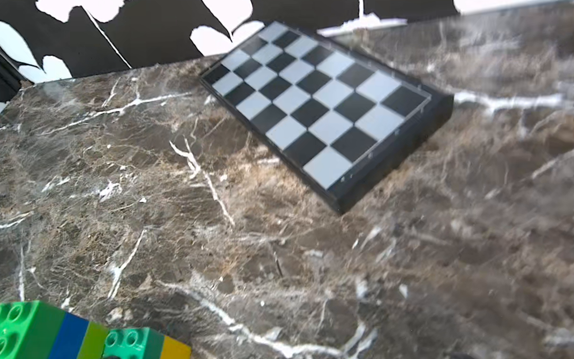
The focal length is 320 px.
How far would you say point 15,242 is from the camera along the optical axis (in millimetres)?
391

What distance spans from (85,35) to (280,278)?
1.886 feet

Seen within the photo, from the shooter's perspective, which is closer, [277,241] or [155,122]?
[277,241]

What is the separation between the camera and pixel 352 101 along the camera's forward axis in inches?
12.81

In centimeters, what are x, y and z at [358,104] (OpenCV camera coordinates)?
(7.0, -6.8, 32.1)

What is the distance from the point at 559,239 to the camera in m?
0.23

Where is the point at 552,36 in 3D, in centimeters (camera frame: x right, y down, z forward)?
(27.2, -13.6, 34.1)

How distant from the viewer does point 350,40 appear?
1.427 ft

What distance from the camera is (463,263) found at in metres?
0.24

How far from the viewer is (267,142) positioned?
13.13 inches

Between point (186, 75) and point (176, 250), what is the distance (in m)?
0.29

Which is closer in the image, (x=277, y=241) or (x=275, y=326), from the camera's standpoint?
(x=275, y=326)

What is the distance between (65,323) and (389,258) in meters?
0.23

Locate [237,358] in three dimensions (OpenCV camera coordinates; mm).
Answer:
(-38, 128, 243)

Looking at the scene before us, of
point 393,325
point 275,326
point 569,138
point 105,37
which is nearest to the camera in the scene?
point 393,325

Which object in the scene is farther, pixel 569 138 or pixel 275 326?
pixel 569 138

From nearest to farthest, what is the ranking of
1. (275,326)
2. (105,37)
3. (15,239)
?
(275,326), (15,239), (105,37)

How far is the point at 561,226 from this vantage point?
0.24m

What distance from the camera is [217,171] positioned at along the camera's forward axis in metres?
0.36

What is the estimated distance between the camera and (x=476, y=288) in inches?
8.99

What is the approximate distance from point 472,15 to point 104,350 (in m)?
0.48

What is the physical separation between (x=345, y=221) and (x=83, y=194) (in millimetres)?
338
